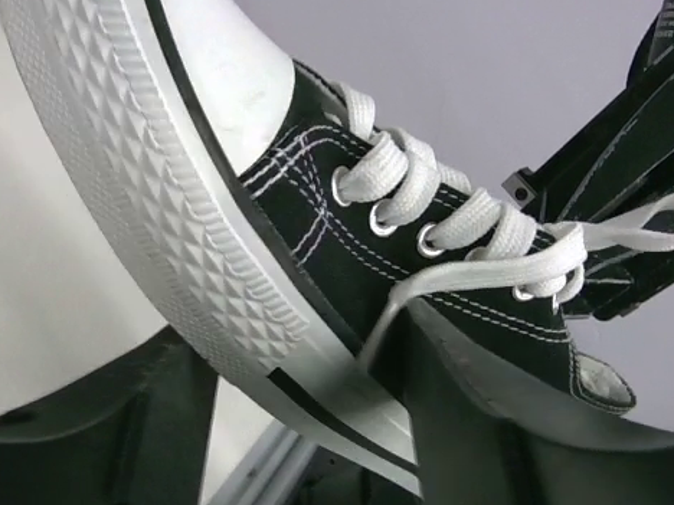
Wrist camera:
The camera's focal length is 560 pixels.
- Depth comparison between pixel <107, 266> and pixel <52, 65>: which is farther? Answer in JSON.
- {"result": "pixel <107, 266>"}
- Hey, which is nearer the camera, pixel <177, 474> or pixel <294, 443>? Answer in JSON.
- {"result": "pixel <177, 474>"}
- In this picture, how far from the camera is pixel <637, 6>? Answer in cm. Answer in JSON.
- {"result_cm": 55.2}
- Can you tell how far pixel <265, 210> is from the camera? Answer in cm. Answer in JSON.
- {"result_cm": 11.7}
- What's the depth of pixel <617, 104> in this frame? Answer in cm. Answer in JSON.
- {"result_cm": 22.5}
